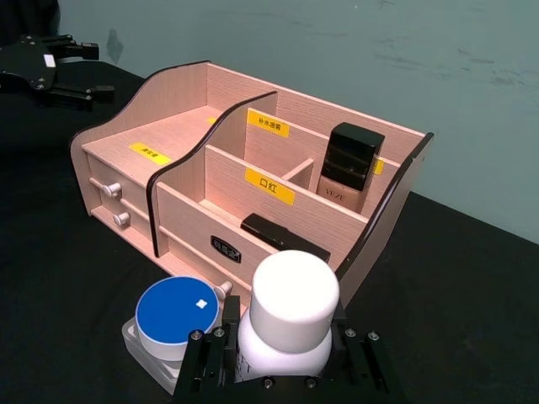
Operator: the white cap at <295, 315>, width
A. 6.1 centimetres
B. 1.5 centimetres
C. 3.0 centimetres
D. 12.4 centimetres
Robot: C
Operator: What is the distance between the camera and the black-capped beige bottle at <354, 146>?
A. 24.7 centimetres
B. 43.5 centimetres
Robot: A
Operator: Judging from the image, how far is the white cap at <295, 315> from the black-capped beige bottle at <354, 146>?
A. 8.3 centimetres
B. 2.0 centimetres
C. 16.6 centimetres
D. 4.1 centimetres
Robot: C
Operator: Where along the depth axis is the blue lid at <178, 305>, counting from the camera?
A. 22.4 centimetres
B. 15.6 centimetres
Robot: A
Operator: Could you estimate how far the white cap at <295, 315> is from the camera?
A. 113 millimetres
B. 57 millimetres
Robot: A
